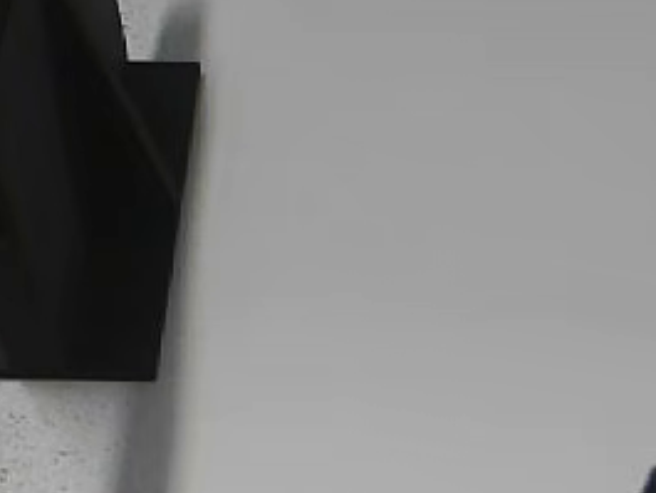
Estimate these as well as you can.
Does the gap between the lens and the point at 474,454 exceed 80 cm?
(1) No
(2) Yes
1
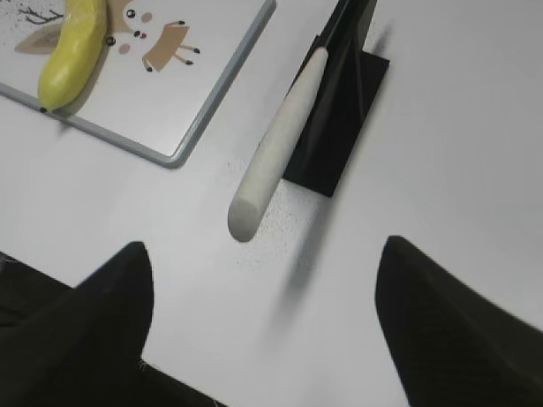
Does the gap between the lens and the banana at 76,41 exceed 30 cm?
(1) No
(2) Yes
2
